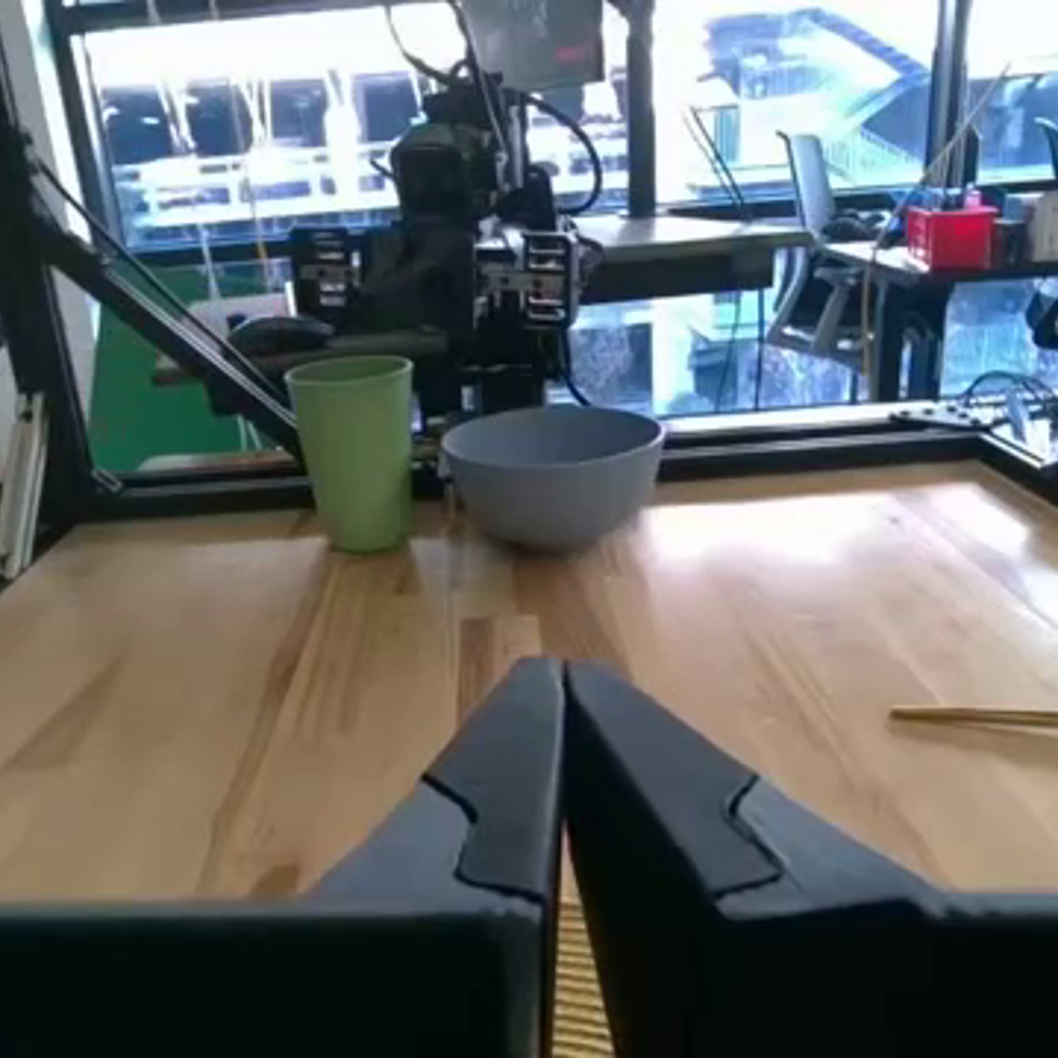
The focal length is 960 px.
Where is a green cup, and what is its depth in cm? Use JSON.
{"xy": [348, 392], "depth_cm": 61.8}
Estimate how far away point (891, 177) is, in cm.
339.4
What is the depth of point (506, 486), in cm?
60.8
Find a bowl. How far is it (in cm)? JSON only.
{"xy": [551, 509], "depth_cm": 61.0}
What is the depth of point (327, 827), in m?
0.387
